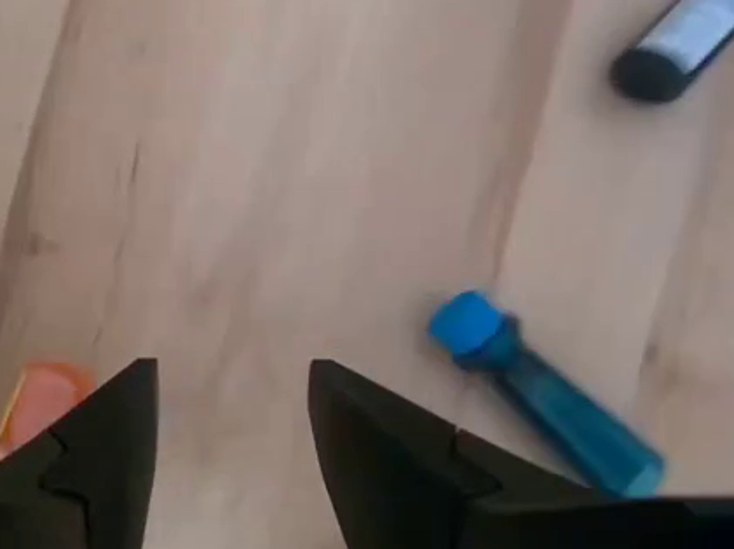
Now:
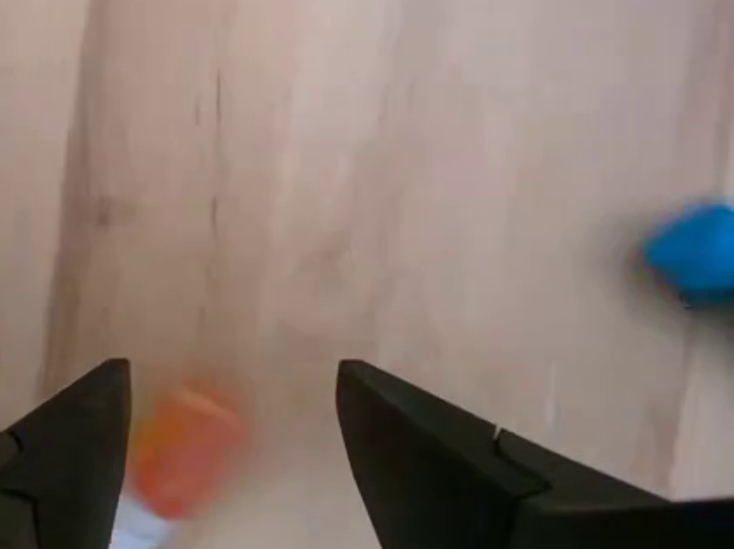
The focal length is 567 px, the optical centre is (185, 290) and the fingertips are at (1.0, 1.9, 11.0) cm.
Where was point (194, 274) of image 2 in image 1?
[97, 300]
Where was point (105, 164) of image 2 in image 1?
[40, 207]
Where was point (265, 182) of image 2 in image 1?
[161, 236]
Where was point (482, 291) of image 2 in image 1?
[313, 336]
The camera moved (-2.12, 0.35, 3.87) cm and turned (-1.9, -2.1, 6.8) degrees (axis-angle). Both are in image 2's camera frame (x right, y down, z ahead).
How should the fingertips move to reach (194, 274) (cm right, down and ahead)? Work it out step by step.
Same point in image 1: (97, 300)
Lens distortion: small
With the camera's turn undone = (97, 300) rotated by (1.9, 2.1, -6.8) degrees = (119, 290)
Shift in x = 119 - 194 = -75 px
Pixels from centre = 119 - 185 = -66 px
Depth = (focal length * move right - pixels from centre * move ahead) / shift = (567 * (-2.12) - (-66) * 3.87) / (-75) = (-1202.04 - (-255.42)) / (-75) = -946.62 / (-75) = 12.6 cm
Right of the camera = (x - centre x) * depth / focal length = (194 - 185) * 12.6 / 567 = 0.2 cm
Down from the camera = (y - centre y) * depth / focal length = (274 - 290) * 12.6 / 567 = -0.4 cm
From the fingertips = (right, down, depth) - fingertips = (0.2, -0.4, 12.6) - (1.0, 1.9, 11.0) = (-0.8, -2.3, 1.6) cm
Between the fingers? no
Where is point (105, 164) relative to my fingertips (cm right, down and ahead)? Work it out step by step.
Same point in image 1: (40, 207)
Lens distortion: small
With the camera's turn undone = (40, 207) rotated by (1.9, 2.1, -6.8) degrees = (51, 205)
Shift in x = 51 - 105 = -54 px
Pixels from centre = 51 - 185 = -134 px
Depth = (focal length * move right - pixels from centre * move ahead) / shift = (567 * (-2.12) - (-134) * 3.87) / (-54) = (-1202.04 - (-518.58)) / (-54) = -683.46 / (-54) = 12.7 cm
Right of the camera = (x - centre x) * depth / focal length = (105 - 185) * 12.7 / 567 = -1.8 cm
Down from the camera = (y - centre y) * depth / focal length = (164 - 290) * 12.7 / 567 = -2.8 cm
From the fingertips = (right, down, depth) - fingertips = (-1.8, -2.8, 12.7) - (1.0, 1.9, 11.0) = (-2.8, -4.7, 1.7) cm
Between the fingers? no
